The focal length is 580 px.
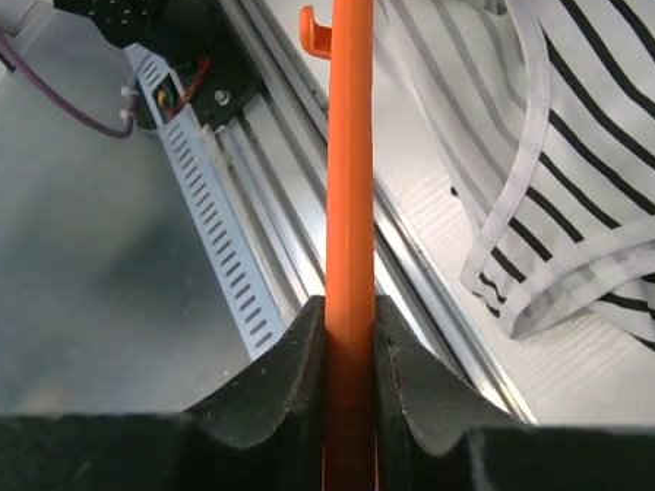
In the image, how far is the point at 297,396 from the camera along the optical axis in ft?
0.279

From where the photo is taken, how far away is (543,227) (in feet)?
0.975

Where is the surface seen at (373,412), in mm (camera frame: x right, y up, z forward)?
(9, -33, 115)

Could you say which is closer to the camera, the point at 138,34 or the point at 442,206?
the point at 442,206

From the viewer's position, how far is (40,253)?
63.3 centimetres

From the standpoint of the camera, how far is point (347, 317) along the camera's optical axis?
0.119 meters

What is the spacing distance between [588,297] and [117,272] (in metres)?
0.421

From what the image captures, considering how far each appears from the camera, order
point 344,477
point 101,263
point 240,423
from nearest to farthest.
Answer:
1. point 240,423
2. point 344,477
3. point 101,263

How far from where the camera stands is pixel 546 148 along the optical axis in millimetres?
286

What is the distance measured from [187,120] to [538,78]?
351 millimetres

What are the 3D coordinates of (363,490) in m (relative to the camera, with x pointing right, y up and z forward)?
(0.007, -0.047, 0.110)

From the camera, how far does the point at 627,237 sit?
268 mm

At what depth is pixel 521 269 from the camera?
305 millimetres

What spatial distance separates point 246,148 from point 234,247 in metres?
0.085

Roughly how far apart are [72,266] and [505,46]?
1.544ft

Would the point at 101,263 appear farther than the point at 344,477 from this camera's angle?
Yes

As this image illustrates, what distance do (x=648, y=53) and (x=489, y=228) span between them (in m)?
0.116

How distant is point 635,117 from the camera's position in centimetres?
26.9

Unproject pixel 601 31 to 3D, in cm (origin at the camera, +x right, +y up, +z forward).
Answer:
(13.1, 10.2, 26.1)

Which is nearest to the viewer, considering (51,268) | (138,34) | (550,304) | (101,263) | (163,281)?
(550,304)

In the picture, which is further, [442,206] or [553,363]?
[442,206]

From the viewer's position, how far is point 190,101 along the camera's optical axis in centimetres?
52.7

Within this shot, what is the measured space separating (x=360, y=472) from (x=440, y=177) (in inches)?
11.28
